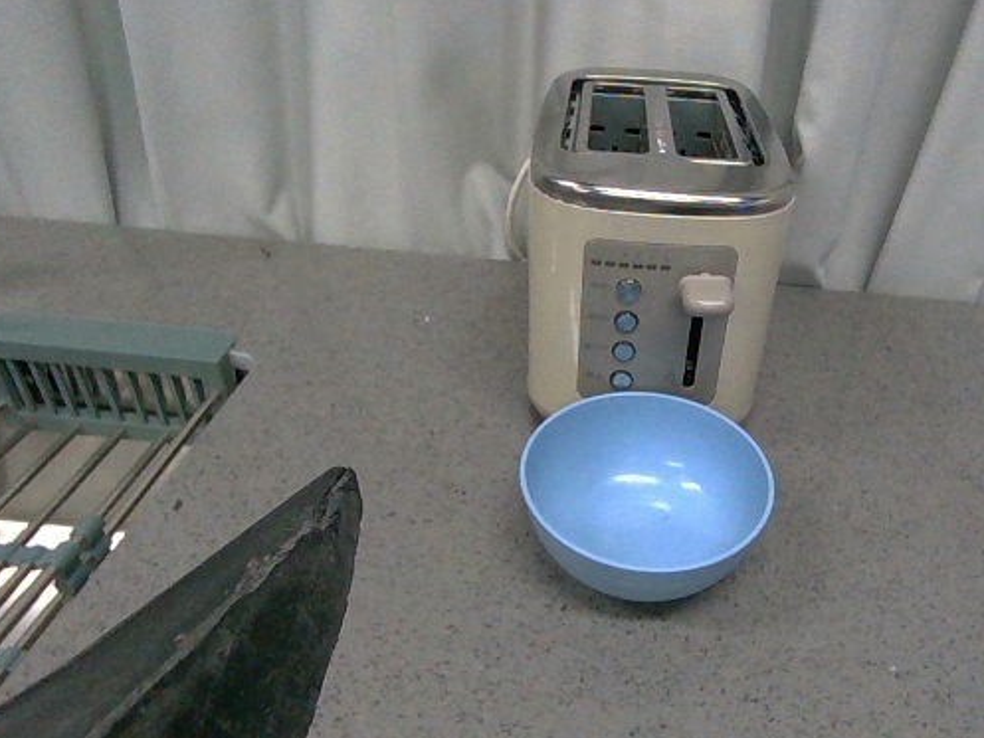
(1) After the gripper moves 20 centimetres in its pointing direction, are the fingertips short of the point level with the blue bowl located at (650,493)?
[A] No
[B] Yes
Solution: [B]
(2) Which way in the image, up or down, should the robot move the toaster located at (684,177) to put it at the blue bowl located at (650,493)?
[A] up
[B] down
Solution: [B]
(3) Centring the toaster located at (684,177) horizontally in the frame: does it need to travel right or left?
[A] left
[B] right
Solution: [A]
